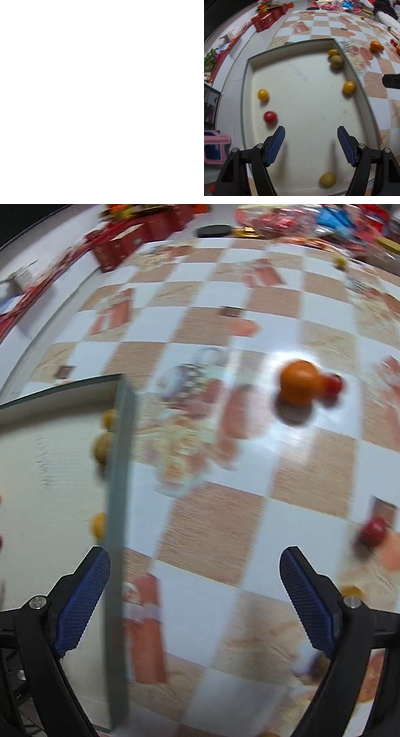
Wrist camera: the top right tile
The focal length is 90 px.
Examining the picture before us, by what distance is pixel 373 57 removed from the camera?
0.590 feet

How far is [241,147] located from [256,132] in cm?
6.4

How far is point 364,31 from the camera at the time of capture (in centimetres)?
22.6

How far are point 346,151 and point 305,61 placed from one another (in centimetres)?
18.1

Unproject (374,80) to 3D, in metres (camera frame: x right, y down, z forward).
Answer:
(0.159, -0.043, 0.158)

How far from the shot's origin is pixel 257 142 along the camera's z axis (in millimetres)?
147

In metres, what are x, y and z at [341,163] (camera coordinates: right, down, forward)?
(0.062, 0.107, 0.115)

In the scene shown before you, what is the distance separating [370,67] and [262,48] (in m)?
1.420

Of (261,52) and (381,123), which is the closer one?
(381,123)

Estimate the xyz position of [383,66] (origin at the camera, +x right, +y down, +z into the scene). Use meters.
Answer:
(0.212, -0.088, 0.165)

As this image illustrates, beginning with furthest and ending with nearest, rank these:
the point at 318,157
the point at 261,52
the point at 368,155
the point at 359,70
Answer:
the point at 261,52, the point at 359,70, the point at 318,157, the point at 368,155

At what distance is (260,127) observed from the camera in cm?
15.6

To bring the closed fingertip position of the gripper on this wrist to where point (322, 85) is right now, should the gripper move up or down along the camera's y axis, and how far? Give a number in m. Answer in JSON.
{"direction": "up", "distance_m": 0.065}

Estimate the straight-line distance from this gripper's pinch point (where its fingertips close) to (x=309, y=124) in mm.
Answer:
17

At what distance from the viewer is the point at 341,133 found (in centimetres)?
9.4

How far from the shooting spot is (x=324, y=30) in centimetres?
24.2

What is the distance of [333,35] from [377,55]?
0.147m

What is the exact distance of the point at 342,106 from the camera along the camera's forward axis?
5.85 inches

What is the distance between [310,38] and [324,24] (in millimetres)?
116

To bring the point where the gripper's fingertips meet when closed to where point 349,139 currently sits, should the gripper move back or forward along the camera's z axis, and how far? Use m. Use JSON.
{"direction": "back", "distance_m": 0.051}

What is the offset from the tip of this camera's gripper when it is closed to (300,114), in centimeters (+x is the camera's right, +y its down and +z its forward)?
(-1.4, -1.4, 2.5)

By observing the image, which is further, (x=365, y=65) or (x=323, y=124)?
(x=365, y=65)

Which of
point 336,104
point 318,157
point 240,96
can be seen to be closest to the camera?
point 318,157

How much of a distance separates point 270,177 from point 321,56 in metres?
0.274

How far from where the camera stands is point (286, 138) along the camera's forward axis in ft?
0.467

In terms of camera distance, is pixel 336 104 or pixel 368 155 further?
pixel 336 104

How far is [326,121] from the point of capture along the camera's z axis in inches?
5.65
